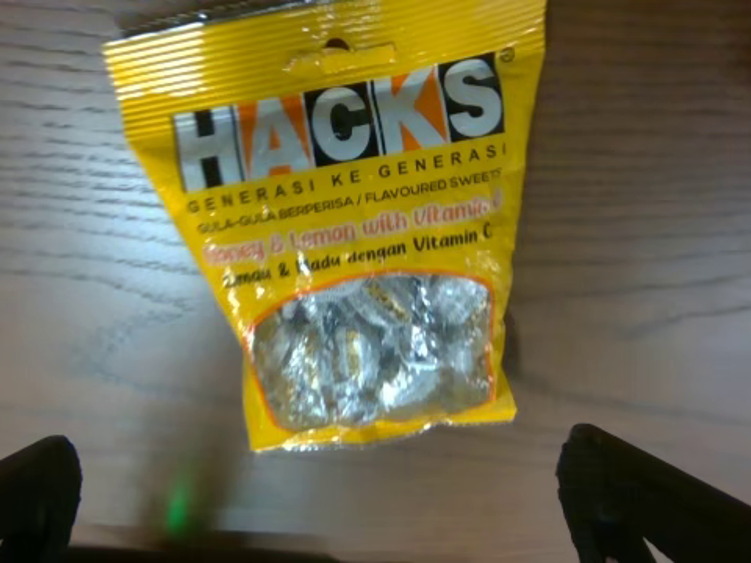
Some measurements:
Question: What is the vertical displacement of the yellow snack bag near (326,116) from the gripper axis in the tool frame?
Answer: up: 2 in

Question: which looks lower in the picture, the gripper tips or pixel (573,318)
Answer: the gripper tips

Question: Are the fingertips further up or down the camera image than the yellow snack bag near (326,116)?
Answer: down

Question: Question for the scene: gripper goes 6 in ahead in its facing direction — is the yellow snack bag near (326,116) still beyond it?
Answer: no

